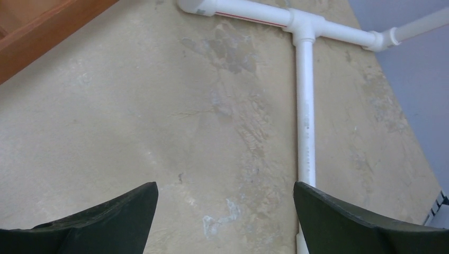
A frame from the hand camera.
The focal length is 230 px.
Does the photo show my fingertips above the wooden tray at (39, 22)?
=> No.
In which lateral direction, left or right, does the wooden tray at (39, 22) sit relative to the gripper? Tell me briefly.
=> Left, I think.
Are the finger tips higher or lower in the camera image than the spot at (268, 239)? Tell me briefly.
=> The finger tips are higher in the camera image.
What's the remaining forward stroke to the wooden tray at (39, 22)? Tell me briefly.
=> 13.3 cm.
